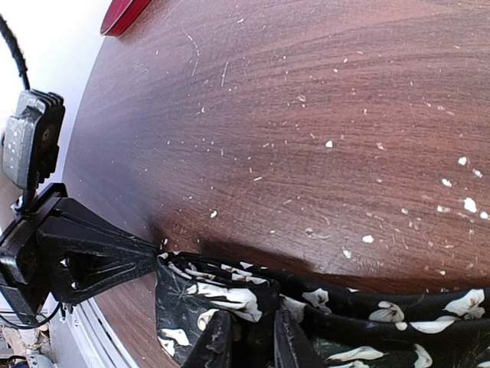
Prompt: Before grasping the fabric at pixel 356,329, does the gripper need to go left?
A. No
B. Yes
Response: A

